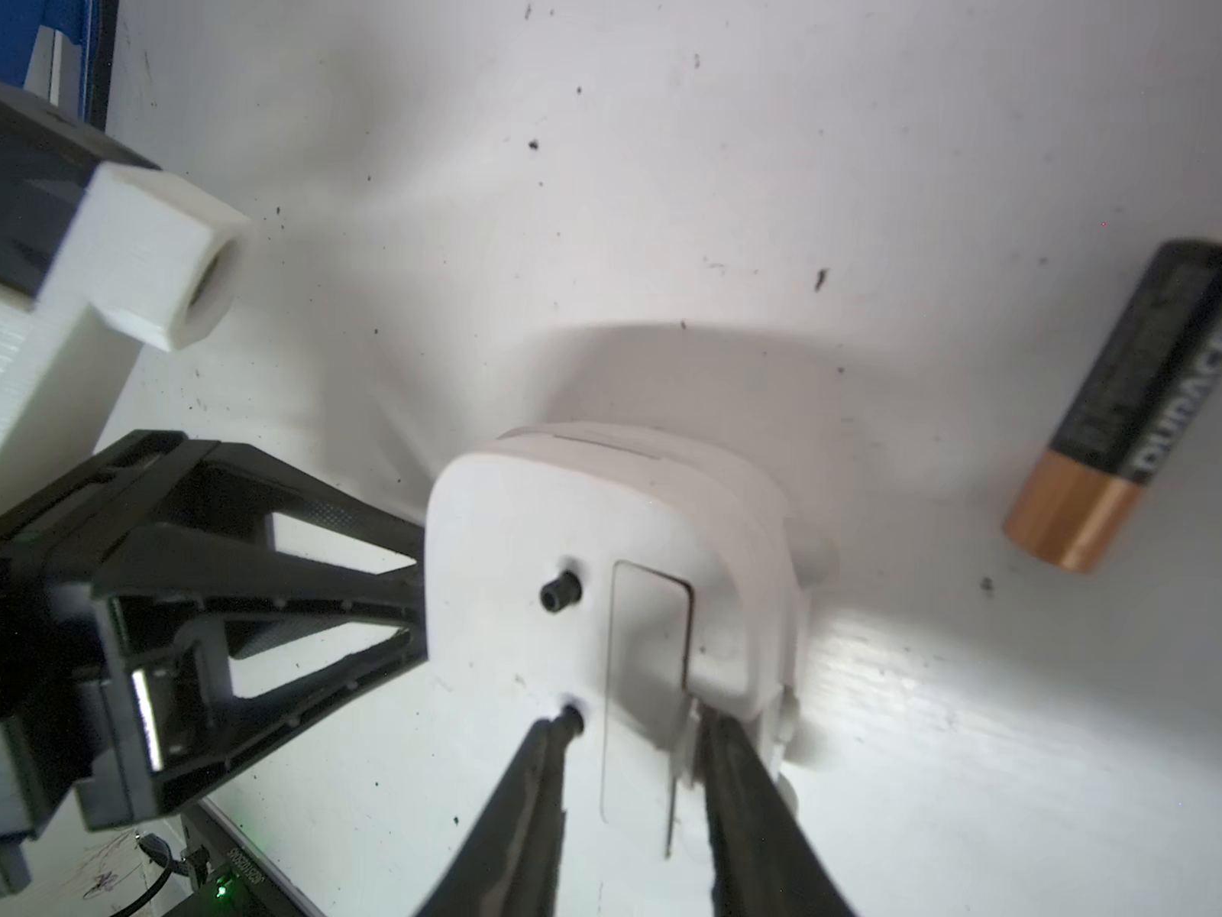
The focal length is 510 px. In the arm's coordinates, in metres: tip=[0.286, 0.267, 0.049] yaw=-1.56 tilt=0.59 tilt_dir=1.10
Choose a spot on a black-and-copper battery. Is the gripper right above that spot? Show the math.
Black-and-copper battery: pixel (1204, 291)
Spot straight below the gripper: (646, 726)
Gap right in the image ≈ 0.073 m
Gap up in the image ≈ 0.075 m
Image right, in the arm's axes = (cos(yaw), sin(yaw)) = (cos(-1.56), sin(-1.56)) = (0.011, -1.000)
Image up, in the arm's axes = (-sin(yaw), cos(yaw)) = (1.000, 0.011)
Move = gap right × image right + gap up × image up = 0.073 × (0.011, -1.000) + 0.075 × (1.000, 0.011) = (0.076, -0.072) m
Goal = tip + move = (0.286, 0.267) + (0.076, -0.072) = (0.362, 0.195) m
Distance to move = √(0.076² + (-0.072)²) = 0.105 m
Lined up (within 0.02 m)? 0.105 ≥ 0.02, so no
